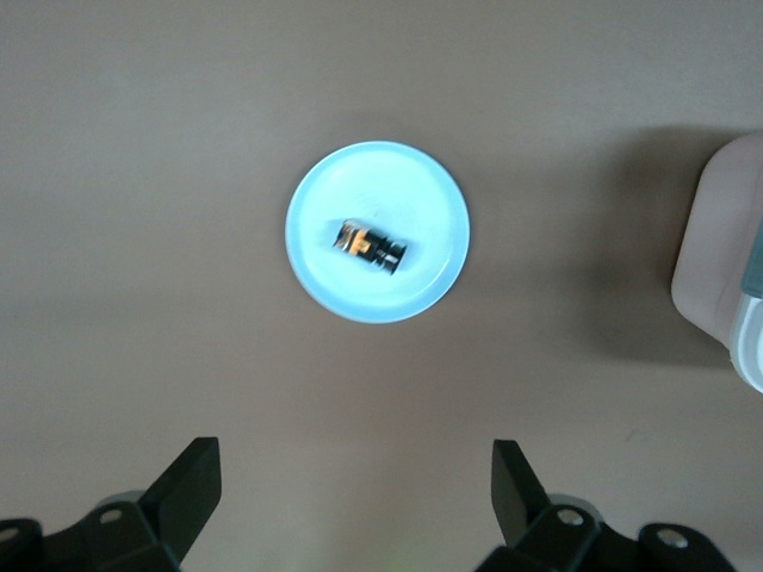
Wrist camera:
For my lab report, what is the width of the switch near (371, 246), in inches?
1.1 in.
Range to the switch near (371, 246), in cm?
45.5 cm.
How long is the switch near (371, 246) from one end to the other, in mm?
66 mm.
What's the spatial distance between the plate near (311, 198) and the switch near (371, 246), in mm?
80 mm.
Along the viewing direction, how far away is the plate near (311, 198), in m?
0.469 m.
